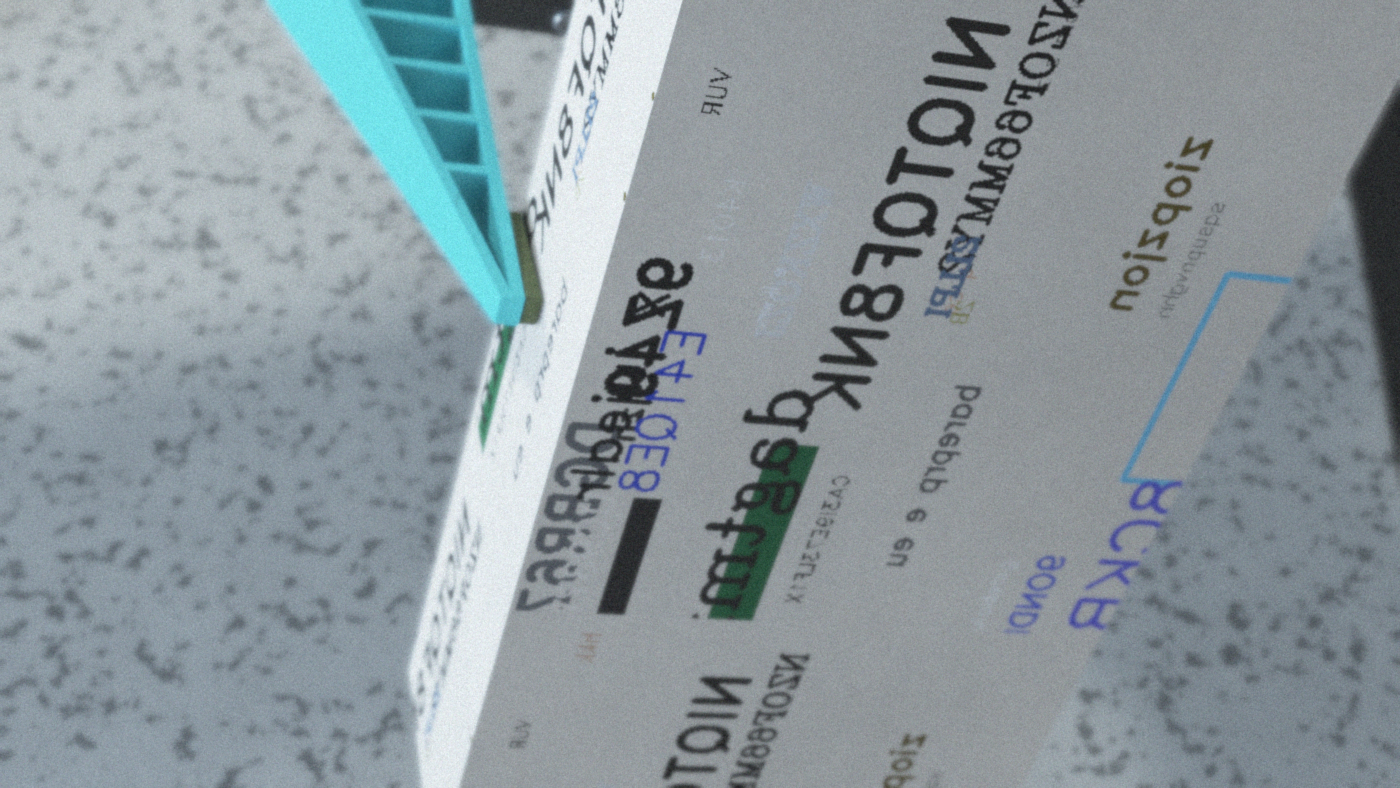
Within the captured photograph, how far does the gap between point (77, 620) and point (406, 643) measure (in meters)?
0.075

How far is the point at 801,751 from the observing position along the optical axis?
0.285m

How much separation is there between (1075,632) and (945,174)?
8.4cm

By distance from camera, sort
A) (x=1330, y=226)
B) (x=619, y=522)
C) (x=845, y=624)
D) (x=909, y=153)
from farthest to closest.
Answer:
(x=1330, y=226)
(x=845, y=624)
(x=619, y=522)
(x=909, y=153)

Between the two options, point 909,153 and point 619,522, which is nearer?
point 909,153

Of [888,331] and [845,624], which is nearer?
[888,331]

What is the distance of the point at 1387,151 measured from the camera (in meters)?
1.637

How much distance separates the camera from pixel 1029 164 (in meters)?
0.226

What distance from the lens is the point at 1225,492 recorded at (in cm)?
48.5

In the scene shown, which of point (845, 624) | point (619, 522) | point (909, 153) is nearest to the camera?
point (909, 153)

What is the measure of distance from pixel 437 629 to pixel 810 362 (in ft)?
0.287

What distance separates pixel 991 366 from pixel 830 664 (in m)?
0.053

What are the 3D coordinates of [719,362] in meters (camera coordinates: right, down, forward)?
(0.002, -0.004, 0.236)

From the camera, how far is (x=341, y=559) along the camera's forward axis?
1.545 feet

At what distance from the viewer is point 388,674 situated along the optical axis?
44.9 cm

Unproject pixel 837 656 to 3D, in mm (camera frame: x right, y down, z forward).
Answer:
(19, 35, 274)

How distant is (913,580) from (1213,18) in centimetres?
8.6

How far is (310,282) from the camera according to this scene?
0.533 m

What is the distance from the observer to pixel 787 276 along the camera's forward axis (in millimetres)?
230

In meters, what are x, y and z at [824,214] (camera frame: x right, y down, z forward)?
(0.014, -0.020, 0.225)

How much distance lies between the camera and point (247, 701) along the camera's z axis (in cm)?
44.5

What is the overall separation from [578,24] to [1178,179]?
0.073 meters

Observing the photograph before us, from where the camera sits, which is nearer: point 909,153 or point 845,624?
point 909,153
